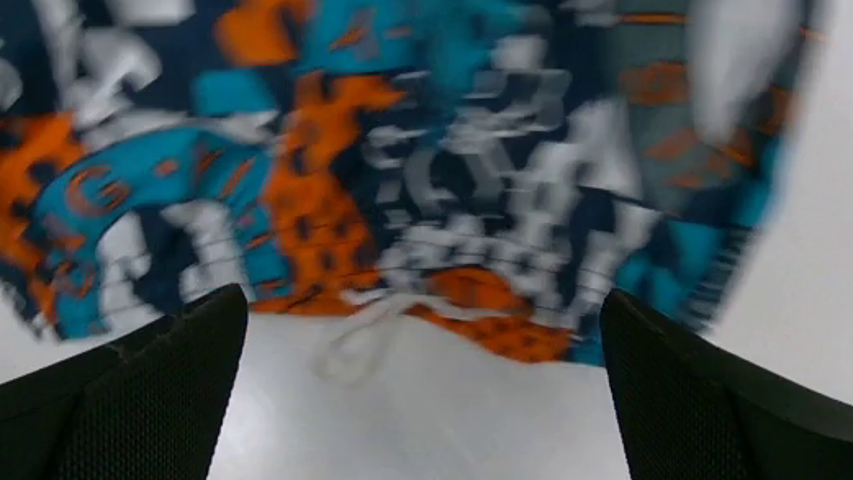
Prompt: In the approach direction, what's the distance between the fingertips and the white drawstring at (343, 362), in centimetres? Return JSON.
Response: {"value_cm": 5.8}

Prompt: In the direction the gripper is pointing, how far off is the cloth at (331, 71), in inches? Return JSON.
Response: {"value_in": 4.0}

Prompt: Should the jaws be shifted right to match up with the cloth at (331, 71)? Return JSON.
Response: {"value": false}

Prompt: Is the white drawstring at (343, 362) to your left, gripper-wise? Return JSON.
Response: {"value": true}

